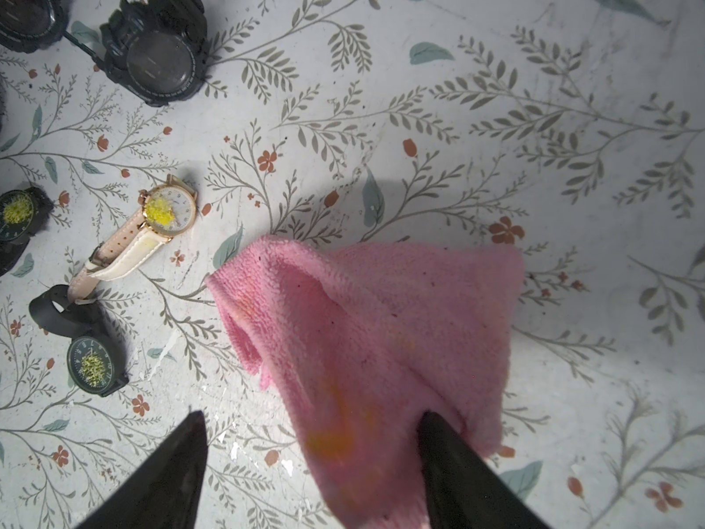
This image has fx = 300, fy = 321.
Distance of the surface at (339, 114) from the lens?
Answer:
6.9 inches
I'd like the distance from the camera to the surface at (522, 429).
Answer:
6.3 inches
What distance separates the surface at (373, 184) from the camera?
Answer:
6.8 inches
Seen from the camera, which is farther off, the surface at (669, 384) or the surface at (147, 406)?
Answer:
The surface at (147, 406)
